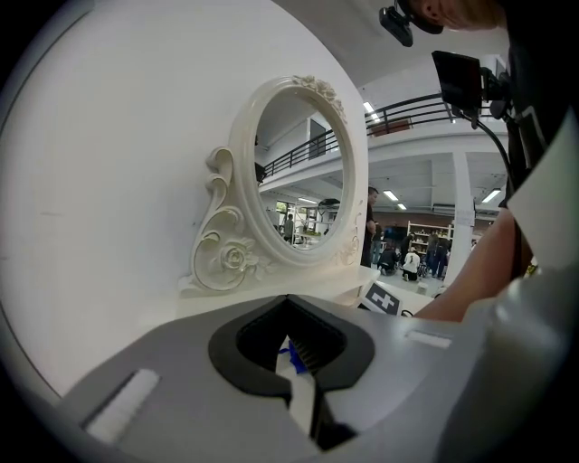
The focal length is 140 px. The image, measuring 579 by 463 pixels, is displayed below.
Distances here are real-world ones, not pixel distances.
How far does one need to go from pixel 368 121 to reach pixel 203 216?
12.679ft

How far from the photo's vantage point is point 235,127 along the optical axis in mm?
262

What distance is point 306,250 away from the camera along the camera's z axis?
1.375 ft

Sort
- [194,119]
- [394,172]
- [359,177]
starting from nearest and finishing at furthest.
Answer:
[194,119], [359,177], [394,172]

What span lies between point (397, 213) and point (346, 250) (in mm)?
5918

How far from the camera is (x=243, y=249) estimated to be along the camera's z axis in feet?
0.964

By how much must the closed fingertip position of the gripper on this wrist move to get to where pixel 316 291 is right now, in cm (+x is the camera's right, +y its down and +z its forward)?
(7.8, 12.6, 25.3)

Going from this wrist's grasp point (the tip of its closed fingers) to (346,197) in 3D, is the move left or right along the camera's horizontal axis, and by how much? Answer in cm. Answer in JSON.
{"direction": "right", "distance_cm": 26.2}

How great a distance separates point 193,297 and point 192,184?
241 millimetres

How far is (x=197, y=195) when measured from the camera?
26.6cm

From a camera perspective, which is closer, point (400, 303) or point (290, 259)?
point (400, 303)

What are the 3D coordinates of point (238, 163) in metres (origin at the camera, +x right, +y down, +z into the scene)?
(-0.099, -0.137, 0.260)

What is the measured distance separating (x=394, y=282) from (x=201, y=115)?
4.294 metres

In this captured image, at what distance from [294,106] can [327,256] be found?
0.546 meters

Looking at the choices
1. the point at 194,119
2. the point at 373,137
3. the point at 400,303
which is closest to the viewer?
the point at 400,303

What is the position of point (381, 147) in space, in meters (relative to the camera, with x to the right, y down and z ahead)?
(1.820, -1.548, 2.070)

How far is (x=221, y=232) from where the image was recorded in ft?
0.881

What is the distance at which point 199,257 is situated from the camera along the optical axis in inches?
9.59

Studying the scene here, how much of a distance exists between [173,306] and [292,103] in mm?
691

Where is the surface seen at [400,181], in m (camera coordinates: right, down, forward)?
(3.242, -1.348, 3.094)

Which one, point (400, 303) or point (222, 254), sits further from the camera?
point (222, 254)

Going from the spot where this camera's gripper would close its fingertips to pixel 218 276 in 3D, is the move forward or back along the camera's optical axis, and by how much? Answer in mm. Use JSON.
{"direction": "forward", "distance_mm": 158}

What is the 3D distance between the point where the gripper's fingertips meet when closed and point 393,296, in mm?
172

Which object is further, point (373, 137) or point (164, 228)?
point (373, 137)

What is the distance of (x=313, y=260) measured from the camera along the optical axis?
425 millimetres

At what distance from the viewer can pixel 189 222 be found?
0.859ft

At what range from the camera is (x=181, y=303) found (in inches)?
8.84
